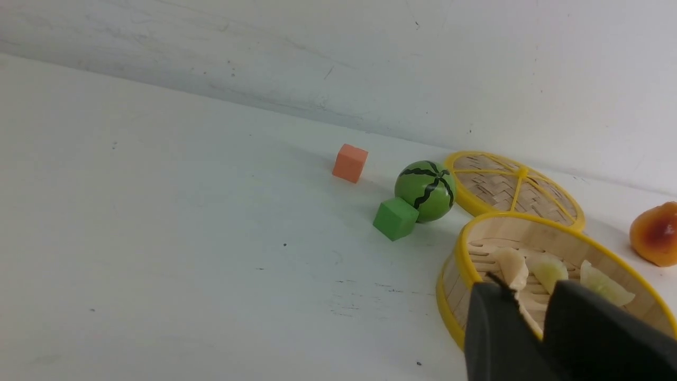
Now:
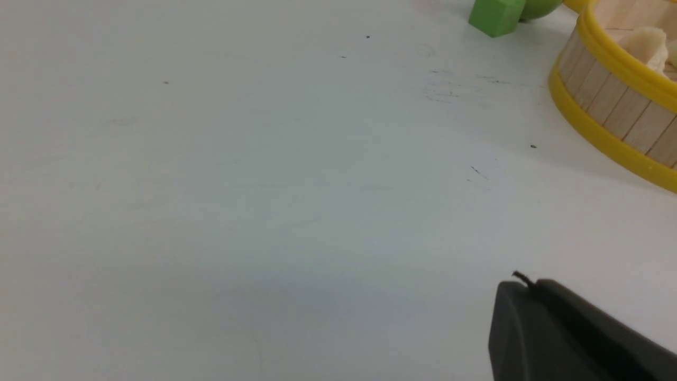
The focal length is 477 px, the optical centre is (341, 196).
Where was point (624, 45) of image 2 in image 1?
[495, 261]
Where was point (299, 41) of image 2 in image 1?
[223, 252]
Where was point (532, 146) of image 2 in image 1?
[416, 363]
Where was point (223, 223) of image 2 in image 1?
out of view
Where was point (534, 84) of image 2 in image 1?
[424, 291]
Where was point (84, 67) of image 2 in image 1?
[19, 295]
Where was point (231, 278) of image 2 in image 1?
out of view
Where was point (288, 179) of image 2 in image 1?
out of view
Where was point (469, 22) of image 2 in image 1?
[374, 225]
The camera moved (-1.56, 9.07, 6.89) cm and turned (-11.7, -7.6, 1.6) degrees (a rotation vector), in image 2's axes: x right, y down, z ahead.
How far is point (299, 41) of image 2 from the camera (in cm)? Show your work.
Same point in image 1: (223, 252)
Lens distortion: small
With the camera's turn undone = (223, 252) rotated by (11.7, 7.6, -1.6) degrees = (289, 156)
Disparity in y = 156 - 41 = 115 px
Pixels from centre = 156 - 196 = -40 px
Depth = (focal length * move down - pixels from centre * move ahead) / disparity = (477 * 9.07 - (-40) * 6.89) / 115 = (4326.39 - (-275.6)) / 115 = 4601.99 / 115 = 40.0 cm
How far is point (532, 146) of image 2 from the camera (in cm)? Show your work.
Same point in image 1: (416, 363)
Lens distortion: small
With the camera's turn undone = (416, 363) rotated by (11.7, 7.6, -1.6) degrees = (481, 260)
Disparity in y = 260 - 146 = 114 px
Pixels from centre = 260 - 196 = 64 px
Depth = (focal length * move down - pixels from centre * move ahead) / disparity = (477 * 9.07 - 64 * 6.89) / 114 = (4326.39 - 440.96) / 114 = 3885.43 / 114 = 34.1 cm
